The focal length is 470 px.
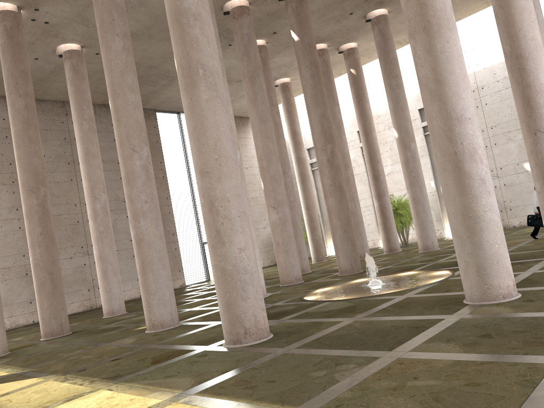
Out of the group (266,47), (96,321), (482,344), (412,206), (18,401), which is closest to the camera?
(482,344)

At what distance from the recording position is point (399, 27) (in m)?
22.5

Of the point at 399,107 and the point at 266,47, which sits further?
the point at 266,47

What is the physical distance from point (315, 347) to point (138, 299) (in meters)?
18.4

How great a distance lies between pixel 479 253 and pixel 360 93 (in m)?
16.9

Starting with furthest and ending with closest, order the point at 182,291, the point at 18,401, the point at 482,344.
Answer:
the point at 182,291, the point at 18,401, the point at 482,344

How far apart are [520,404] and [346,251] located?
1258 centimetres

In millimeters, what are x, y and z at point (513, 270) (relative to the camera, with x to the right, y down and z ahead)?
(5280, 1455, 10280)

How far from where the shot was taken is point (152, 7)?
54.7 ft

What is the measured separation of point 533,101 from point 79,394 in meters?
10.4

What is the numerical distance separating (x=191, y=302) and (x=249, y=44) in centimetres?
959

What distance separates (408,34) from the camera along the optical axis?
8.24 m

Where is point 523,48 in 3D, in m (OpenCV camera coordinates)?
(5.54, -3.44, 10.38)

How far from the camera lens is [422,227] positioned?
19.6m

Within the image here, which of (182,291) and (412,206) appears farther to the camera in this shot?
(182,291)

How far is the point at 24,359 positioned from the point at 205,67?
8.00 m

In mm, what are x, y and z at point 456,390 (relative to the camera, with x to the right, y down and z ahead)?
(1640, 1659, 4196)

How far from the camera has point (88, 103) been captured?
59.6ft

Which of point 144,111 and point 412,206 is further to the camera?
point 144,111

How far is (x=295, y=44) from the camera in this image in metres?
17.1

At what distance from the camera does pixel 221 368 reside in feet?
21.6

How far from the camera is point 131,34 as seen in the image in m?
18.3

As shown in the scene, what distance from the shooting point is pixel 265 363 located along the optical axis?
20.9ft
